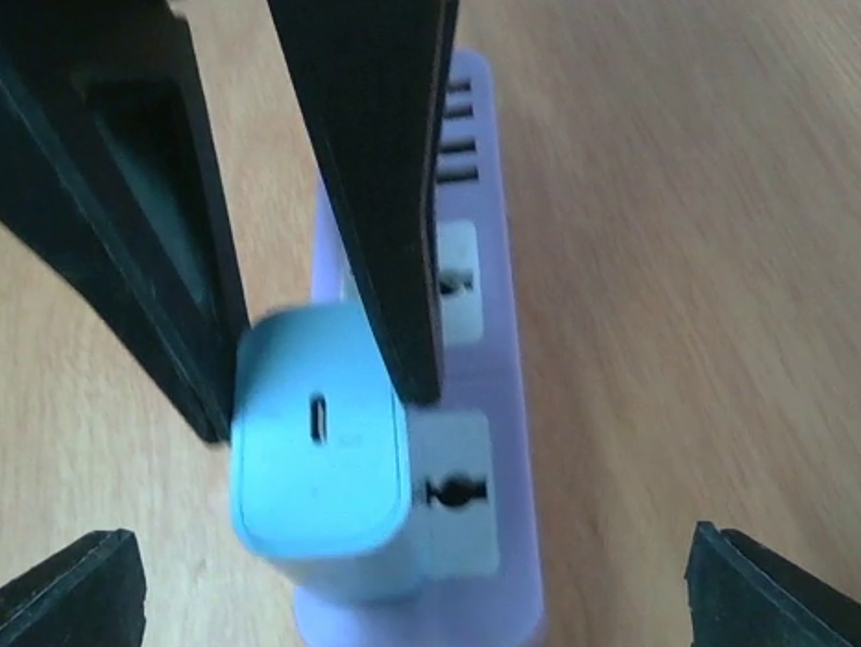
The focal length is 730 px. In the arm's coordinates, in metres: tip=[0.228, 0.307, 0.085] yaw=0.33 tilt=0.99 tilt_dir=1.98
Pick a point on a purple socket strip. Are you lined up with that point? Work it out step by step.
Purple socket strip: pixel (485, 620)
Going straight down, the gripper lands at: (446, 622)
Error right in the image ≈ 0.006 m
Error up in the image ≈ 0.000 m
Image right, in the arm's axes = (cos(yaw), sin(yaw)) = (cos(0.33), sin(0.33)) = (0.946, 0.324)
Image up, in the arm's axes = (-sin(yaw), cos(yaw)) = (-0.324, 0.946)
Move = error right × image right + error up × image up = 0.006 × (0.946, 0.324) + 0.000 × (-0.324, 0.946) = (0.006, 0.002) m
Target = tip + move = (0.228, 0.307) + (0.006, 0.002) = (0.234, 0.309) m
Distance to move = √(0.006² + 0.002²) = 0.006 m
Lined up (within 0.02 m)? 0.006 < 0.02, so yes
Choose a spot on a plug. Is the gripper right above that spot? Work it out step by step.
Plug: pixel (322, 490)
Going straight down, the gripper lands at: (446, 622)
Error right in the image ≈ -0.015 m
Error up in the image ≈ 0.012 m
Image right, in the arm's axes = (cos(yaw), sin(yaw)) = (cos(0.33), sin(0.33)) = (0.946, 0.324)
Image up, in the arm's axes = (-sin(yaw), cos(yaw)) = (-0.324, 0.946)
Move = error right × image right + error up × image up = -0.015 × (0.946, 0.324) + 0.012 × (-0.324, 0.946) = (-0.018, 0.006) m
Target = tip + move = (0.228, 0.307) + (-0.018, 0.006) = (0.210, 0.313) m
Distance to move = √((-0.018)² + 0.006²) = 0.019 m
Lined up (within 0.02 m)? 0.019 < 0.02, so yes
